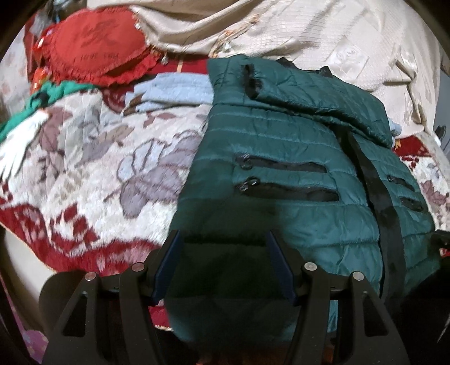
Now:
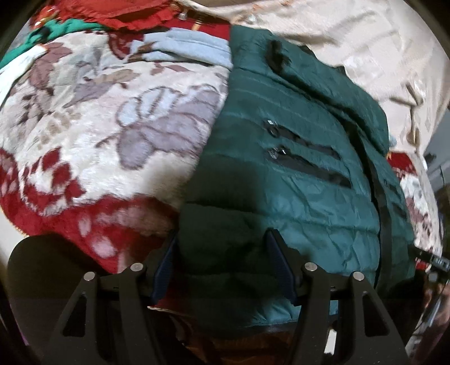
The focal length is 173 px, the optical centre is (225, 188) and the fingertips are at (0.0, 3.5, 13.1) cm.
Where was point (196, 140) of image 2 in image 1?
[176, 187]
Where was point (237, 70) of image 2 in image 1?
[215, 107]
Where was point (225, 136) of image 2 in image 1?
[196, 181]
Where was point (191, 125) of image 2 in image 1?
[172, 175]
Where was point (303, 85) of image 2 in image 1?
[281, 103]
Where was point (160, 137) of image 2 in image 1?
[150, 189]
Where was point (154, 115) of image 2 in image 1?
[145, 169]
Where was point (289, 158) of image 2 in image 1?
[261, 188]
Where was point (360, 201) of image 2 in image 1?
[349, 211]
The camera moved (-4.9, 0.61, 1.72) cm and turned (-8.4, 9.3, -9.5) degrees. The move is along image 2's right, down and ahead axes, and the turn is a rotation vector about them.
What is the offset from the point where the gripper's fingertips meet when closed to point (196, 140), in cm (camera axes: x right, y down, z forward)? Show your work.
Same point in image 1: (176, 187)
Lens distortion: small
Without the rotation = (176, 187) rotated by (8.4, -9.3, 9.5) degrees = (146, 149)
Parallax in x = 146 − 196 = -50 px
Pixels from centre = 146 − 225 = -79 px
Depth = (focal length × move right − pixels from centre × move ahead) / parallax = (173 × (-4.9) − (-79) × 1.72) / (-50) = (-847.7 − (-135.88)) / (-50) = -711.82 / (-50) = 14.2 cm
Right of the camera ≈ -2.5 cm
Down from the camera ≈ -4.1 cm
Offset = (right, down, depth) − fingertips = (-2.5, -4.1, 14.2) − (0.0, 3.5, 13.1) = (-2.5, -7.6, 1.1) cm
If I closed now, would that point be between the fingertips? no
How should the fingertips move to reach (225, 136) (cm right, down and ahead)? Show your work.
Same point in image 1: (196, 181)
Lens distortion: small
Without the rotation = (196, 181) rotated by (8.4, -9.3, 9.5) degrees = (169, 147)
Parallax in x = 169 − 225 = -56 px
Pixels from centre = 169 − 225 = -56 px
Depth = (focal length × move right − pixels from centre × move ahead) / parallax = (173 × (-4.9) − (-56) × 1.72) / (-56) = (-847.7 − (-96.32)) / (-56) = -751.38 / (-56) = 13.4 cm
Right of the camera = (x − centre x) × depth / focal length = (225 − 225) × 13.4 / 173 = 0.0 cm
Down from the camera = (y − centre y) × depth / focal length = (136 − 188) × 13.4 / 173 = -4.0 cm
Offset = (right, down, depth) − fingertips = (0.0, -4.0, 13.4) − (0.0, 3.5, 13.1) = (0.0, -7.5, 0.3) cm
If I closed now, would that point be between the fingertips? no
